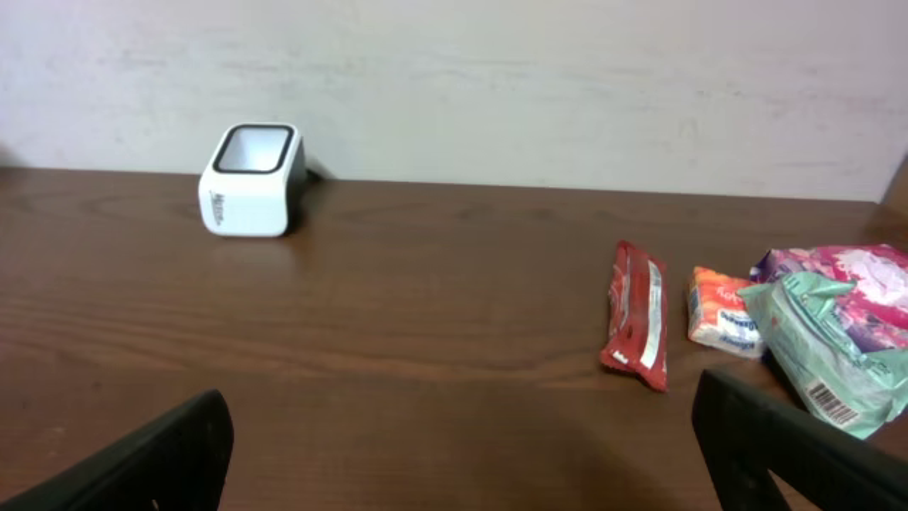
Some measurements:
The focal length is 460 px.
Prompt: Does the TCP fall short of the green packet at x=849, y=382 after 72 mm along its heading?
Response: yes

Prompt: Report fingertip-to-red packet at x=632, y=354 range. In millimetres, please. Digits only.
Response: 261

Prompt: Could you tell me how far to the left or right the green packet at x=849, y=382 is from the fingers (millimetres)?
Response: right: 237

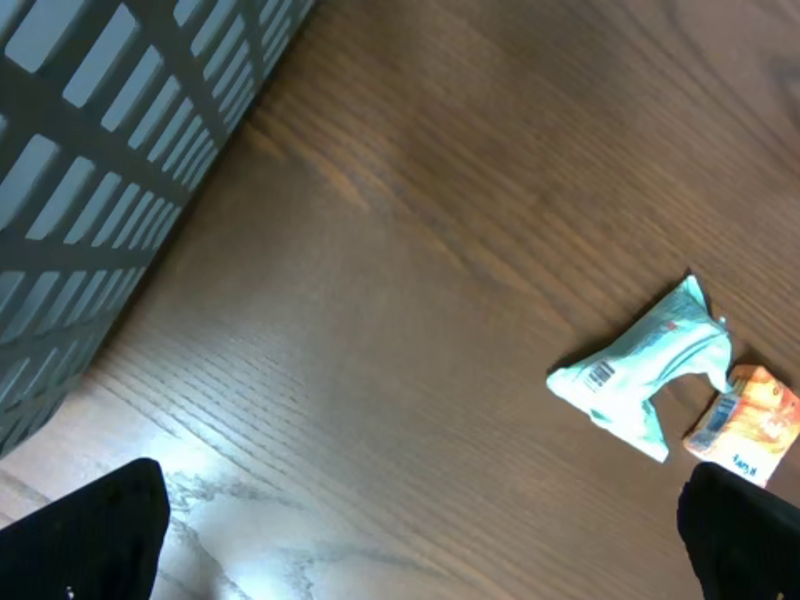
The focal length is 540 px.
Prompt: Does the TCP fall short of the orange packet at x=752, y=424 after 160 mm along its heading?
Response: yes

Prompt: Report fingertip-to-grey slatted basket at x=7, y=180 range. In millimetres, please. Digits only.
Response: 120

Prompt: Could you tell me how far to the left or right the orange packet at x=752, y=424 is from the fingers (millimetres)?
Response: right: 223

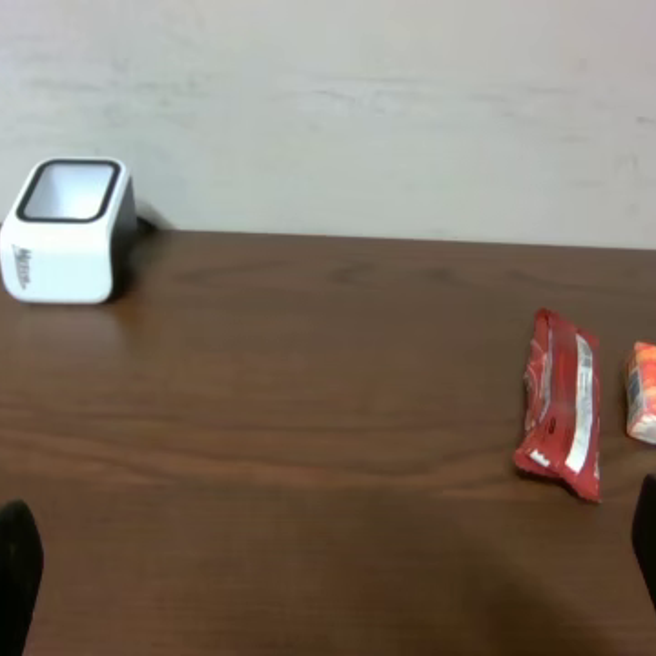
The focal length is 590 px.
Prompt: Does the TCP fall short of the red packet at x=554, y=454 after 450 mm along its heading?
Response: no

Prompt: Could you tell me how far to the left or right the red packet at x=554, y=454 is from the fingers (millimetres)?
Response: right: 126

